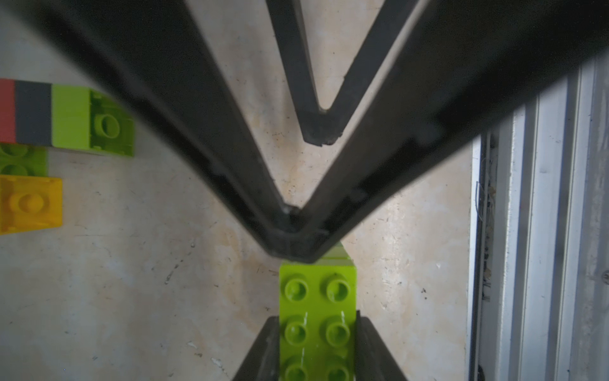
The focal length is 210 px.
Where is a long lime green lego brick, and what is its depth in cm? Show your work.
Location: (318, 286)
Edges: (279, 313), (355, 313)
Apparent span = 355 - 279 = 76 px
Real span ≈ 2.9 cm
Distance = focal length · real span / apparent span = 210 · 2.9 / 76 = 8.0 cm
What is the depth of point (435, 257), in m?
0.156
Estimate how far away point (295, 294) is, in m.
0.082
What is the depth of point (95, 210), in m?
0.143
